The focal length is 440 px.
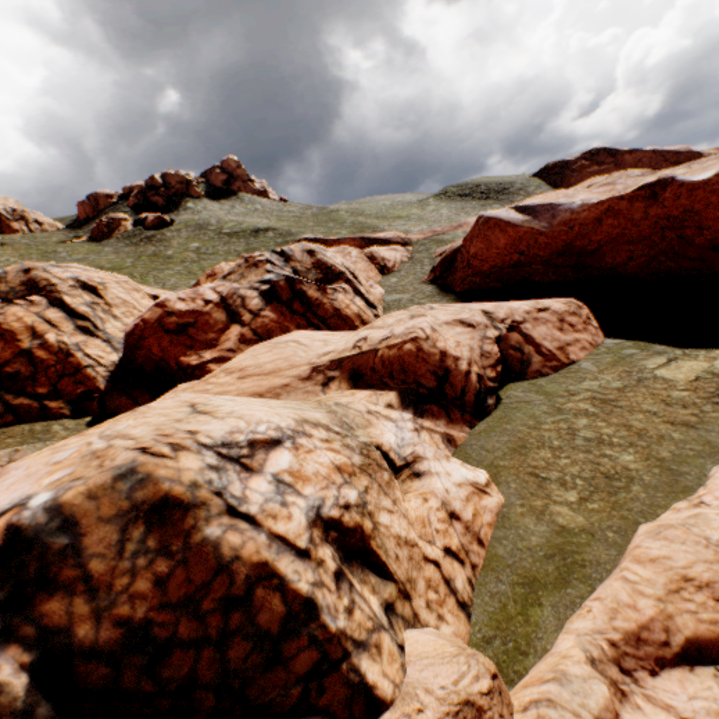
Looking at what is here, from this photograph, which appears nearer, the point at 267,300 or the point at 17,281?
the point at 267,300

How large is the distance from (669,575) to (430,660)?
525 cm

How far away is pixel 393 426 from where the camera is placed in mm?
15320

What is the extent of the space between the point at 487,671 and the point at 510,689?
2692mm

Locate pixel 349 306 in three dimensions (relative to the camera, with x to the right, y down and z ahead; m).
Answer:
(-0.55, -3.37, 28.94)

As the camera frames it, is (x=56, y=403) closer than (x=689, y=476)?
No

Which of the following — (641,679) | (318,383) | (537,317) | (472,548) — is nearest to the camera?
(641,679)

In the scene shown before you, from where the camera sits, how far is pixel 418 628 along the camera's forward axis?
867 cm

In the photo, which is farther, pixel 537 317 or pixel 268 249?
pixel 268 249

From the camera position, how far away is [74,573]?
21.4ft

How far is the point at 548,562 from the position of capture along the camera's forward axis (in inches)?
449

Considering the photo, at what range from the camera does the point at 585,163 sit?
68.0m

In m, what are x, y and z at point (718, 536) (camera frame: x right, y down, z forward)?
(7.69, 3.79, 8.74)

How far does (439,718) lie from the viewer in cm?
641

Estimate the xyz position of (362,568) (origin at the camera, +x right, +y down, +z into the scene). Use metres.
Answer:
(0.09, 4.06, 8.43)

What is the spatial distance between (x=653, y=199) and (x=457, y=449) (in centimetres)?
2188

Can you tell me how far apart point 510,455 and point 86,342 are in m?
23.4

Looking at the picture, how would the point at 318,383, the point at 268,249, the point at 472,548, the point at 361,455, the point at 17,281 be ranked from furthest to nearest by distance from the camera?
the point at 268,249 → the point at 17,281 → the point at 318,383 → the point at 472,548 → the point at 361,455

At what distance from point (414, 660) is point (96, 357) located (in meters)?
23.9

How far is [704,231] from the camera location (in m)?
25.8

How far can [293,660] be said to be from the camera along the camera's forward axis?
6.38 m

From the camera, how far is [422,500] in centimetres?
1223

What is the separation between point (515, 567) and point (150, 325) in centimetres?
2112
